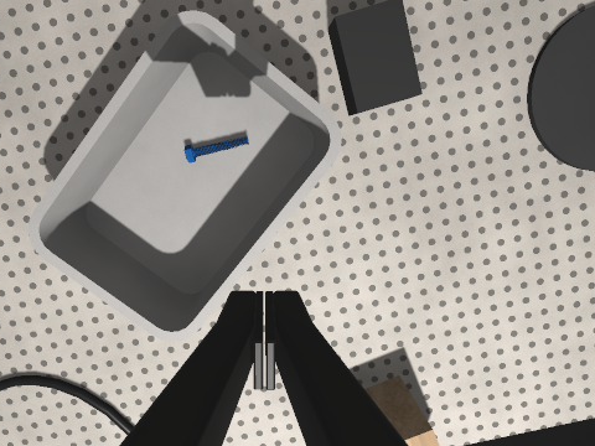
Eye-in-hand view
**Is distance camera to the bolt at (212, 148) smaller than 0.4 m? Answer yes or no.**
Yes

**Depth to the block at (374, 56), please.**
About 0.21 m

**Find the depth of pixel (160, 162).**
About 0.22 m

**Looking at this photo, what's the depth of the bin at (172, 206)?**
About 0.23 m

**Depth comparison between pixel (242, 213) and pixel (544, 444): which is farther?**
Pixel (544, 444)

